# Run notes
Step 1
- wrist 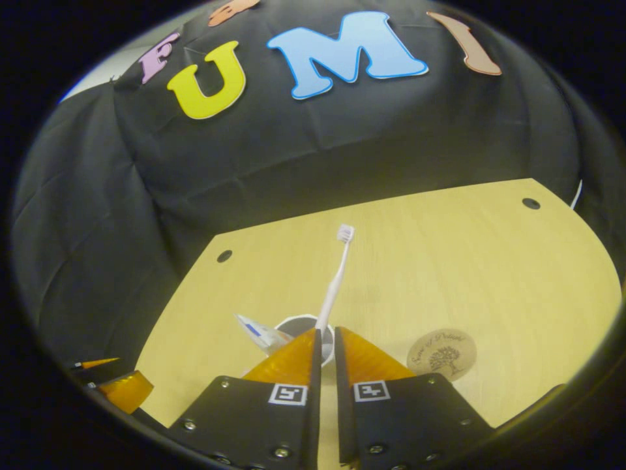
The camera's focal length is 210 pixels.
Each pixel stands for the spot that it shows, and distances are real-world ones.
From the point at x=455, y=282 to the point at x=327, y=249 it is 27.6 centimetres.
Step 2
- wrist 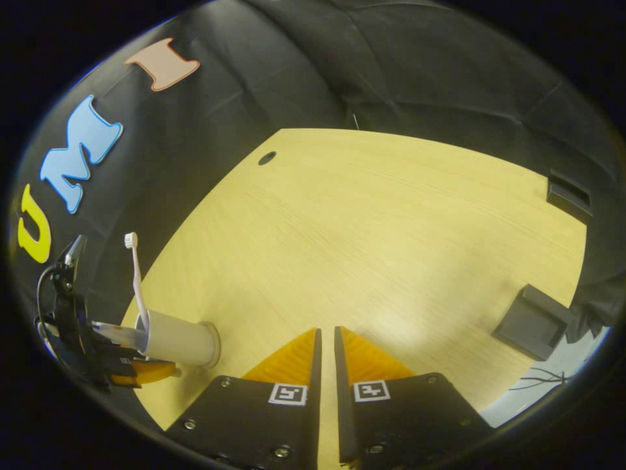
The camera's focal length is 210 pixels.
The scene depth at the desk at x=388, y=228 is 21.4 centimetres.
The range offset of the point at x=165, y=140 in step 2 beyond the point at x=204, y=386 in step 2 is 24.0 centimetres.
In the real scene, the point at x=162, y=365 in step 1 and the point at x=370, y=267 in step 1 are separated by 50.2 centimetres, point to point.
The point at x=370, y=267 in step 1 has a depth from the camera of 37.1 centimetres.
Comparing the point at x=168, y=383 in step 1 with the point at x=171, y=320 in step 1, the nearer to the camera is the point at x=168, y=383 in step 1.
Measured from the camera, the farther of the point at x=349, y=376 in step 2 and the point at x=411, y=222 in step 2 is the point at x=411, y=222 in step 2.
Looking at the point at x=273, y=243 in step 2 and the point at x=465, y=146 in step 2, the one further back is the point at x=465, y=146 in step 2.
